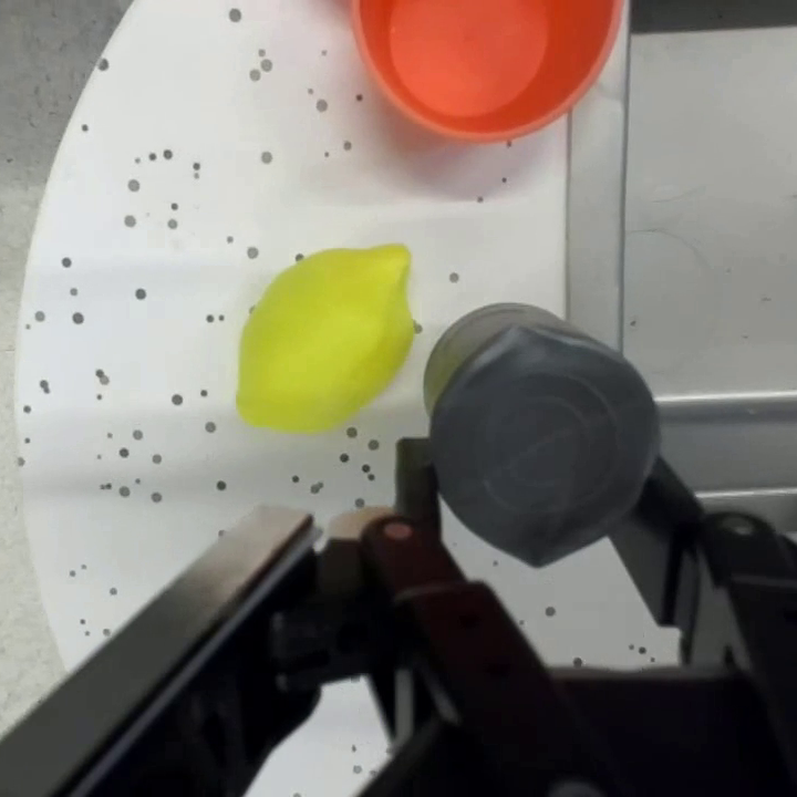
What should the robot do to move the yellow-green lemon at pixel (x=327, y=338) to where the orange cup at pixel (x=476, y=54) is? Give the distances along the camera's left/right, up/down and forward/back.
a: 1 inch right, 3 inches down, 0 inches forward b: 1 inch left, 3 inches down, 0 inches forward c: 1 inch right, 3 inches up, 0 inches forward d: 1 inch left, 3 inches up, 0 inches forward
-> c
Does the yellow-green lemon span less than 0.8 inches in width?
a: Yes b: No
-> b
